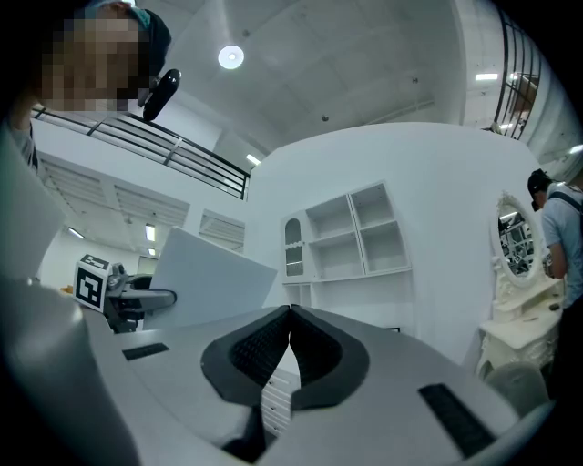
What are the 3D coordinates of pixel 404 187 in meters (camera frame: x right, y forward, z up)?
(0.946, 0.933, 0.396)

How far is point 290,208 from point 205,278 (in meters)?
1.50

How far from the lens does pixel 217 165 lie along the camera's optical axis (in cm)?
236.3

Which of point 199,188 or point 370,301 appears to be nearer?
point 370,301

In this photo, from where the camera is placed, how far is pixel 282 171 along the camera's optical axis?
203.1 centimetres

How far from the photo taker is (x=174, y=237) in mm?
200

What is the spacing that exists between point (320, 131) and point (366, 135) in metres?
2.86

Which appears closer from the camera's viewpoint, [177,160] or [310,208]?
[310,208]

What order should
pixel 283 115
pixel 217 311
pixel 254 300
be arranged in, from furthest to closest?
pixel 283 115 > pixel 254 300 > pixel 217 311

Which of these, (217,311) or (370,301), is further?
(370,301)

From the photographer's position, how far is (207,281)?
244 mm

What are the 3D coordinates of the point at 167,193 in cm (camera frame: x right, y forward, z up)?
(-169.6, 145.4, 55.6)

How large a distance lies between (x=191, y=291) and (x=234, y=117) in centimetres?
404.9

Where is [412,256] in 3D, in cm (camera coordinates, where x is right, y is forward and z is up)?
(87.1, 80.8, -16.0)

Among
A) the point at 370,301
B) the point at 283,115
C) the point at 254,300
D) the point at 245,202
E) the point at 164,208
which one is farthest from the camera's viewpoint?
the point at 283,115

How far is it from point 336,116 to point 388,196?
372.0 centimetres

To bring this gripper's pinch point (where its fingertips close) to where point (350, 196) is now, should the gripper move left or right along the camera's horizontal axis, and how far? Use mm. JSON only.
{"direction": "right", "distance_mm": 454}

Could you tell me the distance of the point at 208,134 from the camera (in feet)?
8.07

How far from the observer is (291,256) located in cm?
118.7

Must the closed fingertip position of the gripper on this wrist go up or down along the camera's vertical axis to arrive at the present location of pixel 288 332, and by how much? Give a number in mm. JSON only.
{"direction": "down", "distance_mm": 27}

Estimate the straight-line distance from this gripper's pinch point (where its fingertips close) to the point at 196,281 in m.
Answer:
0.22

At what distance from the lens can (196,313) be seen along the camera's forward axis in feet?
0.75

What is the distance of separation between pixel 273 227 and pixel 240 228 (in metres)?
1.10

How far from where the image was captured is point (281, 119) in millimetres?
3178

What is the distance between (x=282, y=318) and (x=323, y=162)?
1.77 m

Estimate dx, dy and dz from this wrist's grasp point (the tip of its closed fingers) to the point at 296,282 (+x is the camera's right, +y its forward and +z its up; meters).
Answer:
(0.043, 0.969, -0.338)

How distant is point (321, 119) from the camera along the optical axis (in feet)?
10.29
